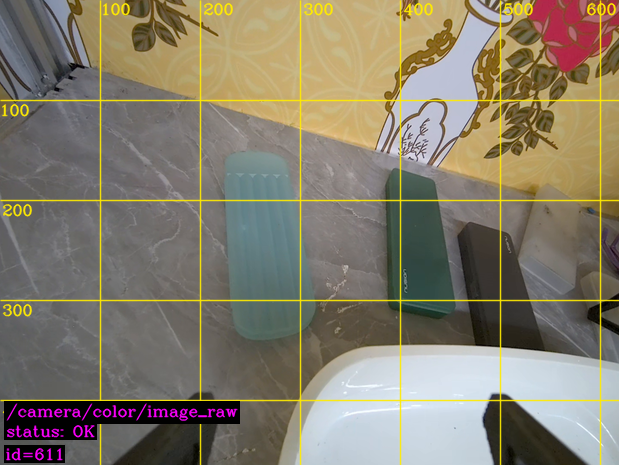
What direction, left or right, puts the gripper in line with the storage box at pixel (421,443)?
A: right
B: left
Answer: A
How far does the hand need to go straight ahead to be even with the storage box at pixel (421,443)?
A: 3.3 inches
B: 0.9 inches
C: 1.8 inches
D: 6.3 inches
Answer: A
